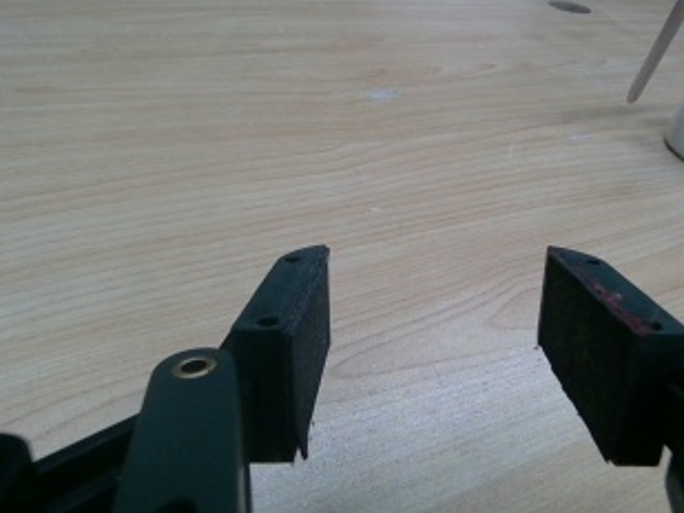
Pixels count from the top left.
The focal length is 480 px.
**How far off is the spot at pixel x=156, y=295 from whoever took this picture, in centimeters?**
Its depth is about 17.1 cm.

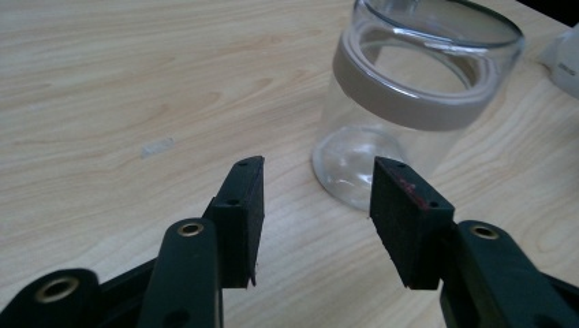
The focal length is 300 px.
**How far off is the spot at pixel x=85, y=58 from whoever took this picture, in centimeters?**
Its depth is about 25.7 cm.

